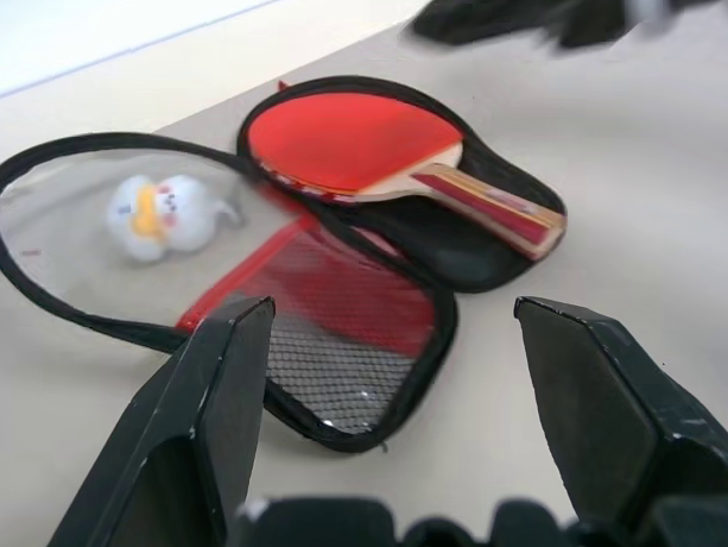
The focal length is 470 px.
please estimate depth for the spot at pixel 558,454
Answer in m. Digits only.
0.084

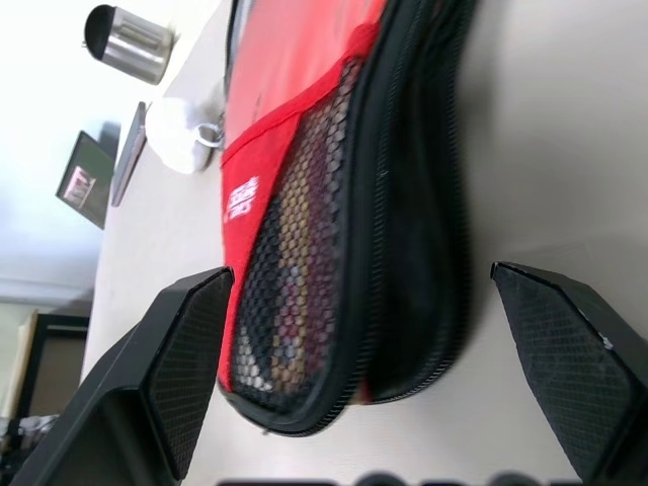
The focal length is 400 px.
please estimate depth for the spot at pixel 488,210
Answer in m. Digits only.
0.120

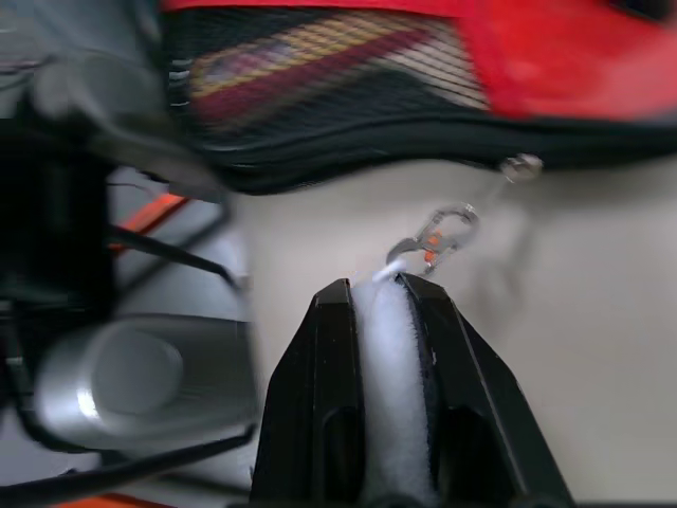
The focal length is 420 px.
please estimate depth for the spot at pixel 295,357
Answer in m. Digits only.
0.070

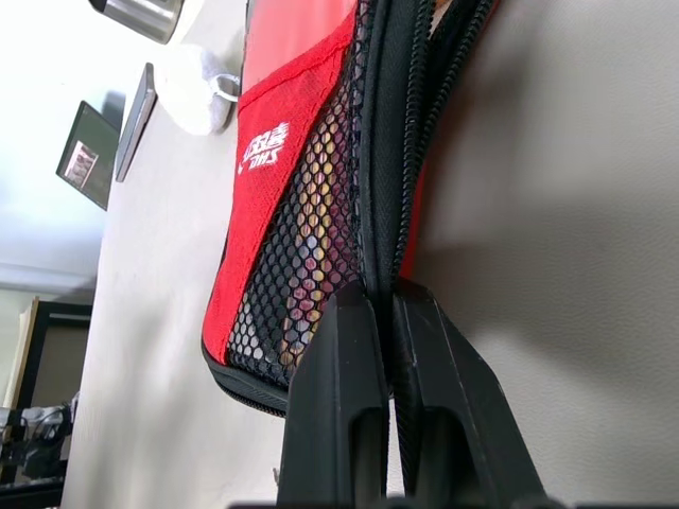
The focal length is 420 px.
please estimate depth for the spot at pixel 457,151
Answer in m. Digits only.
0.131

